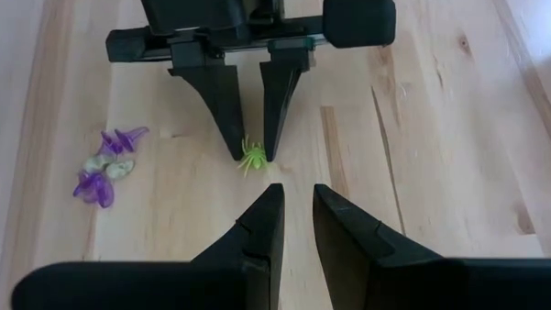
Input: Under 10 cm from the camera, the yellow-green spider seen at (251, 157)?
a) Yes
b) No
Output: b
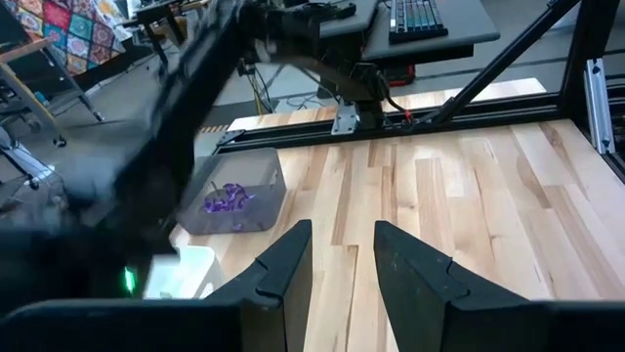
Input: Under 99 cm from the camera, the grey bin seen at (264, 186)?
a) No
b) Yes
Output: b
